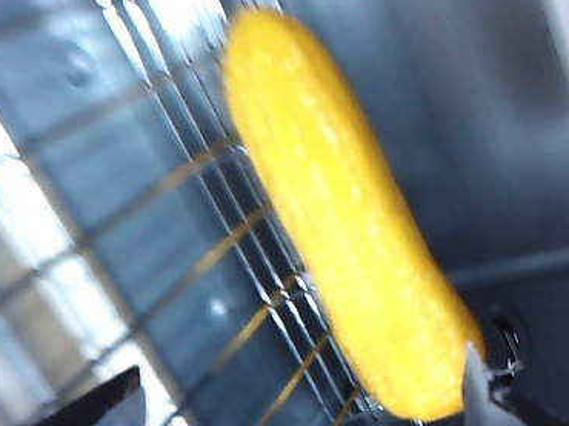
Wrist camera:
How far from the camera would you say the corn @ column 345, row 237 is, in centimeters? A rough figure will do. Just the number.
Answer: 20
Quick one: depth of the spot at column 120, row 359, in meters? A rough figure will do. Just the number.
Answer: 0.24
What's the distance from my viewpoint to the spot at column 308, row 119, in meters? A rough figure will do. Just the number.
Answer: 0.20
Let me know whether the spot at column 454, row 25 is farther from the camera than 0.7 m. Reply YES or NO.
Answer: NO
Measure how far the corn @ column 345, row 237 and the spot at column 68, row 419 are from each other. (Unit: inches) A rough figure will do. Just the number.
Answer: 5
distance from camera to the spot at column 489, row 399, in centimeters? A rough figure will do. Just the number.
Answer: 9
